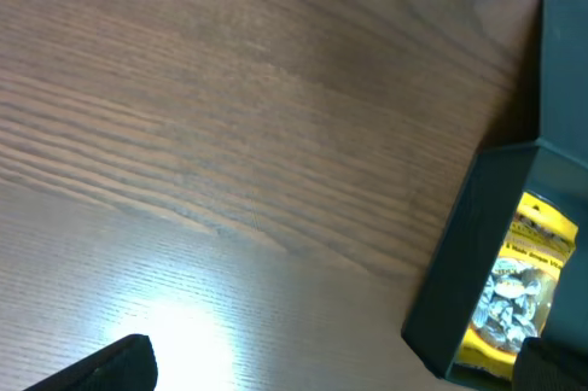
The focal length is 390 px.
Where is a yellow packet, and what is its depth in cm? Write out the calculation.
Position in the image: (510, 317)
Edge pixels: (487, 371), (554, 207)
Span in pixels = √((554 - 487)² + (371 - 207)²) = 177 px
True span ≈ 16.2 cm
Distance from the camera = focal length × true span / span in pixels = 390 × 16.2 / 177 = 35.7 cm
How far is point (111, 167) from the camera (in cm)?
30.4
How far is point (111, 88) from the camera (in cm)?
29.9
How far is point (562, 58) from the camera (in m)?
0.335
